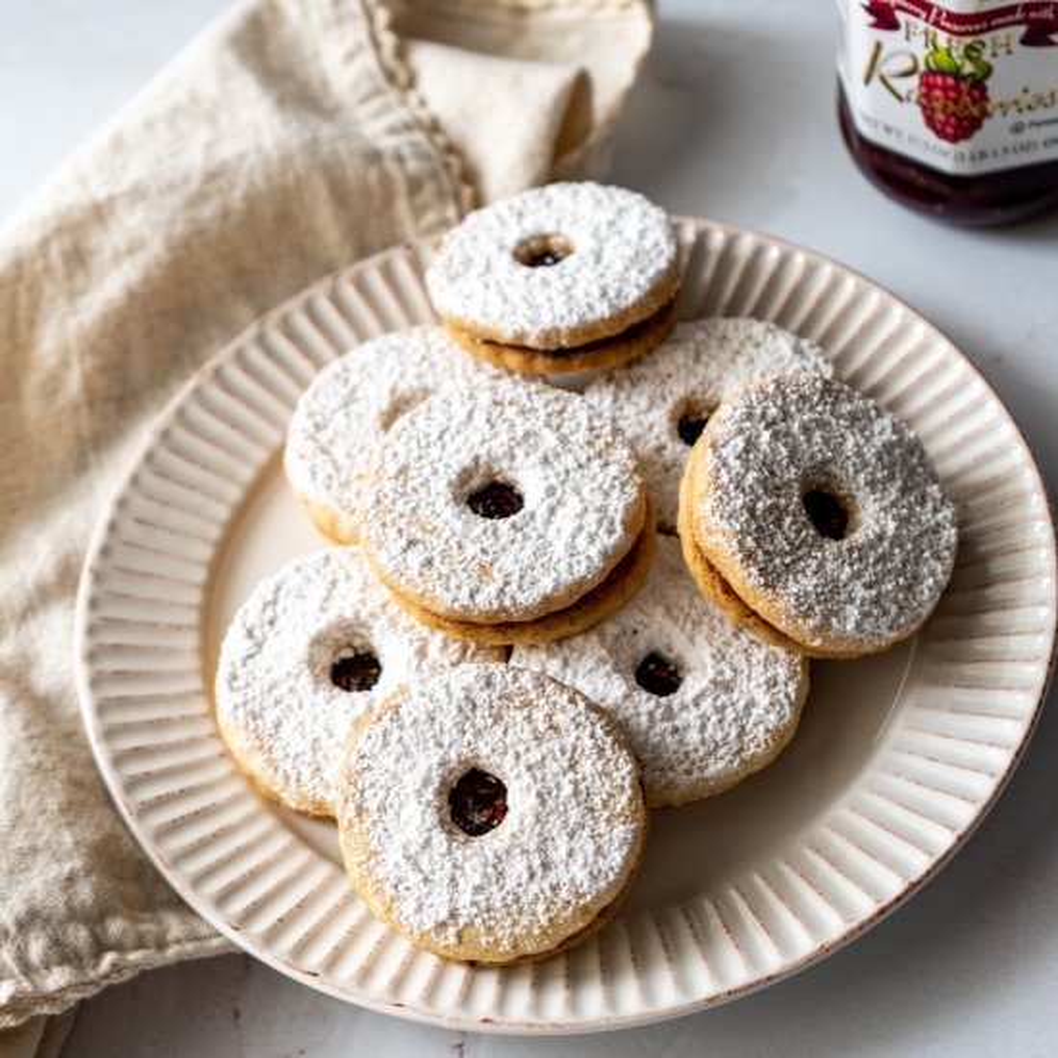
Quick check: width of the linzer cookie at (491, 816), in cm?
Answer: Something like 6.1 cm.
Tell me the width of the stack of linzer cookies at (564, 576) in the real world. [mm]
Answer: Approximately 143 mm.
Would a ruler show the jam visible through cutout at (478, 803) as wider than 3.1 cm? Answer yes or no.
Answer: no
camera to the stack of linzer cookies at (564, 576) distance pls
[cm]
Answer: Looks like 47.2 cm.
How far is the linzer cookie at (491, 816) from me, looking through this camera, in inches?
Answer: Close to 18.1 in.
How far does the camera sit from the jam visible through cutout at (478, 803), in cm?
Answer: Close to 46.3 cm.
